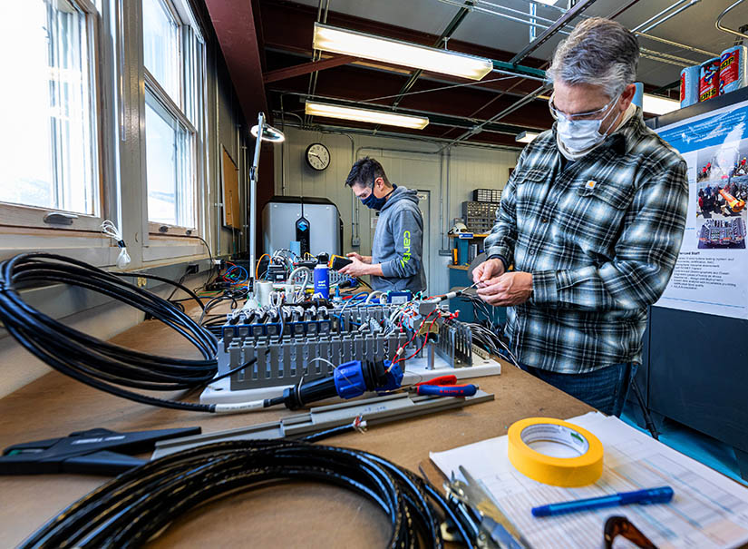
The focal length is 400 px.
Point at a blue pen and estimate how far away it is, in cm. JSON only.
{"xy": [608, 501], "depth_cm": 38.5}
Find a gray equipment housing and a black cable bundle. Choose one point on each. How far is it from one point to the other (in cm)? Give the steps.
Gray equipment housing: at (286, 223), depth ≈ 305.1 cm
Black cable bundle: at (231, 473), depth ≈ 42.6 cm
Gap across the image ≈ 79.5 cm
Depth gap = 305.1 - 42.6 = 262.5 cm
Total distance = √(gap across the image² + depth gap²) = √(79.5² + 262.5²) = 274.3 cm
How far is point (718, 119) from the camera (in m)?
1.560
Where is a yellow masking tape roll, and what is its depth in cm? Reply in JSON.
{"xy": [550, 464], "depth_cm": 41.1}
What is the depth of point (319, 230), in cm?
312.3
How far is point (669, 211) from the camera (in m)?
0.796
